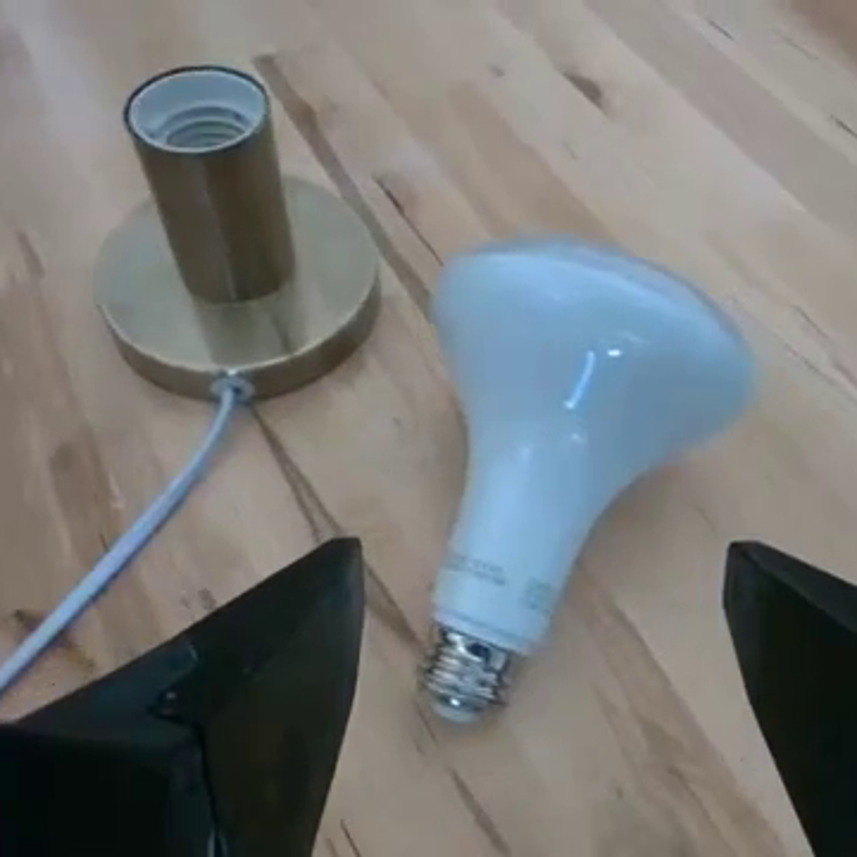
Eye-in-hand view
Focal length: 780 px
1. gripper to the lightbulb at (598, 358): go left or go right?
Right.
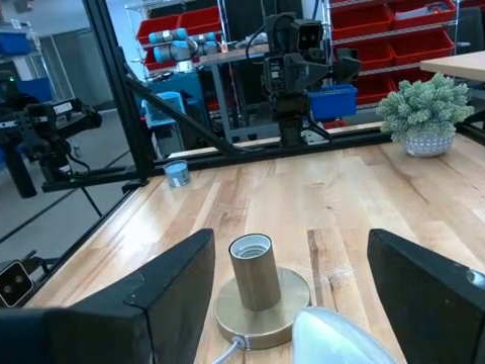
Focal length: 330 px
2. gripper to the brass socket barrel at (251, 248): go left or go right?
Left.
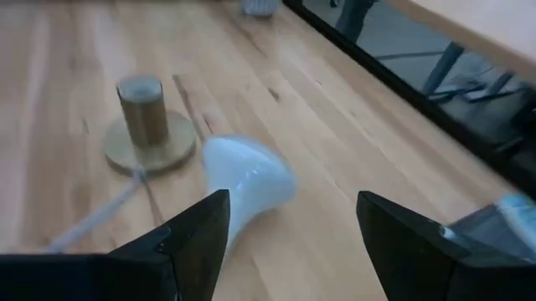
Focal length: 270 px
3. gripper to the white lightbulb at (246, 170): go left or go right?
Left.
